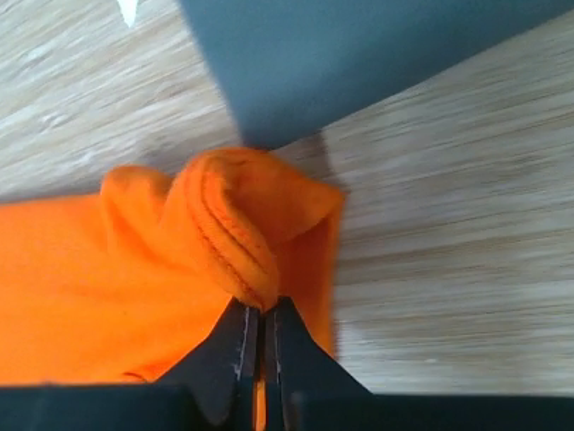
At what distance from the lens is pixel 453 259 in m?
0.133

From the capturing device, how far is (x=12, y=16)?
0.196m

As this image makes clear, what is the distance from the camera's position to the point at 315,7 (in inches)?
4.38

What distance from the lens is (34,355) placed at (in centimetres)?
21.7

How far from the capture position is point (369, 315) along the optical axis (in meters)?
0.147

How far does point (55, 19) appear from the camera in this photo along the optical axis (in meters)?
0.185

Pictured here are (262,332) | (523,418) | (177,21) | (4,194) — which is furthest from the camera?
(4,194)

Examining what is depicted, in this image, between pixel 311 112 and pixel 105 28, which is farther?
pixel 105 28

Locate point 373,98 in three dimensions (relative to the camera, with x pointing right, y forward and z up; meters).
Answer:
(0.019, 0.122, 0.025)

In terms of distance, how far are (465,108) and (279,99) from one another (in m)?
0.042

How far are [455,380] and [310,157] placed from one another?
6.8cm

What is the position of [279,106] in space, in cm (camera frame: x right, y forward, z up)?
(-0.2, 12.5, 2.4)

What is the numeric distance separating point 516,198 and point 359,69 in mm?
45

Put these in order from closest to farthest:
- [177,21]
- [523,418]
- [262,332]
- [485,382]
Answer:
[523,418], [262,332], [485,382], [177,21]

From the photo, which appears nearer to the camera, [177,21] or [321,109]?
[321,109]

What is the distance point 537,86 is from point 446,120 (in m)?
0.020

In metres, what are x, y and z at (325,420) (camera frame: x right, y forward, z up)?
(0.002, 0.033, -0.013)

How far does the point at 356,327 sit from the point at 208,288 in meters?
0.045

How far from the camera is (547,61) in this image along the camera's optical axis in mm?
116

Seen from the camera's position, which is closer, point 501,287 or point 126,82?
point 501,287

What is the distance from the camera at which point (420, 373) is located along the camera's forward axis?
0.143m

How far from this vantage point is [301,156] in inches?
5.84

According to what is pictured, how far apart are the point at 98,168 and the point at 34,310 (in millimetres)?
66
